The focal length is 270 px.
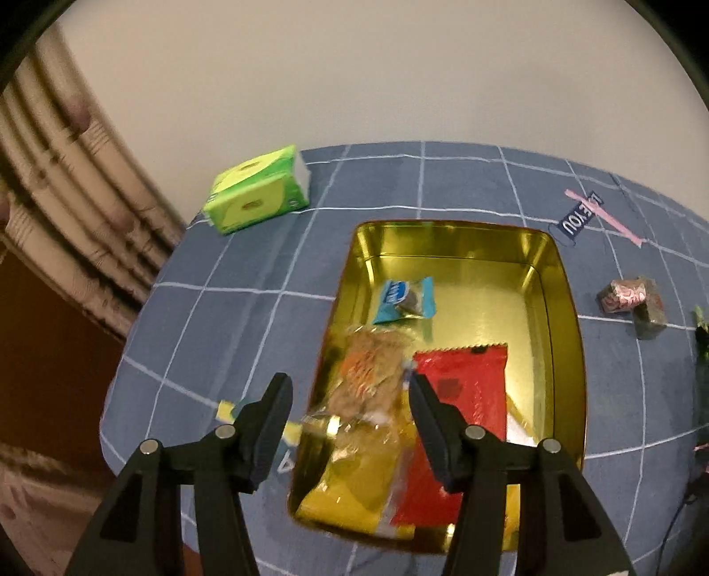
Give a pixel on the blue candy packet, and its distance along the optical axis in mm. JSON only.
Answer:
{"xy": [406, 300], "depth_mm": 205}

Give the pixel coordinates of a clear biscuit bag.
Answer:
[368, 377]

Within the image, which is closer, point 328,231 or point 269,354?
point 269,354

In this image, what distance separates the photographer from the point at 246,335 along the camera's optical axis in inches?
9.93

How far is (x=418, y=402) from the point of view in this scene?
0.320ft

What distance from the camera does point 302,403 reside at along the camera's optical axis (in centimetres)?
20.6

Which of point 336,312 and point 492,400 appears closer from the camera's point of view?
point 492,400

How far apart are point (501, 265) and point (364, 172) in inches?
9.06

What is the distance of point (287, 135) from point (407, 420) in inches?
19.13

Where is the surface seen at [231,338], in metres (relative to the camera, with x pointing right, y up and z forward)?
(-0.119, -0.034, 0.255)

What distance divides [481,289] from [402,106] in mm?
313

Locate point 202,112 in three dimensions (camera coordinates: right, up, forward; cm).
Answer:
(-29.6, 38.9, 38.4)

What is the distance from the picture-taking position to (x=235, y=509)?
4.6cm

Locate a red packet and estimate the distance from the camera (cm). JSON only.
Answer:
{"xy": [481, 387], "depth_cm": 14.2}

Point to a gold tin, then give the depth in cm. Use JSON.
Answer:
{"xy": [563, 284], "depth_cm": 15.8}

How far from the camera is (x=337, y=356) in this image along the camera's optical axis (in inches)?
7.12

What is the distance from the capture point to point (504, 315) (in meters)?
0.203

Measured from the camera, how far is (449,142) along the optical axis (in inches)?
13.99

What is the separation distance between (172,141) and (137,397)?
562 millimetres

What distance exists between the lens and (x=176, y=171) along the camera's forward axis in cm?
53.4
